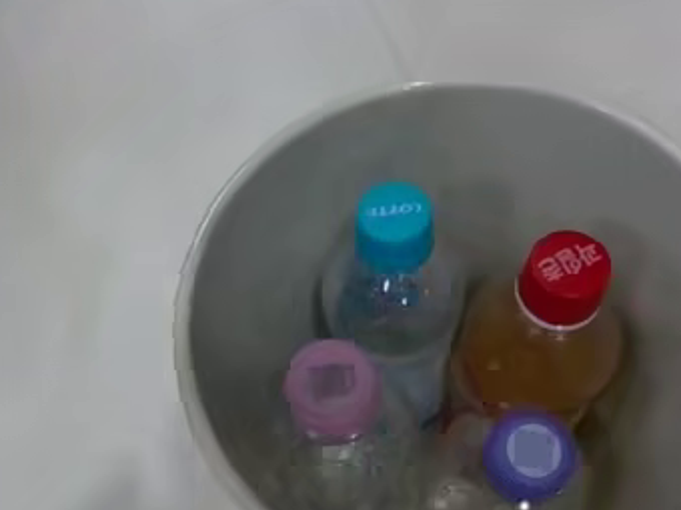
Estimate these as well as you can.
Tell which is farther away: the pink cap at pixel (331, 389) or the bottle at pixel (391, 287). the bottle
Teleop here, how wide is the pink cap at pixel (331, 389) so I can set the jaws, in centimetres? about 3.5cm
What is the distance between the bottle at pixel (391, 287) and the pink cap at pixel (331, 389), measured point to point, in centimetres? about 6.6cm
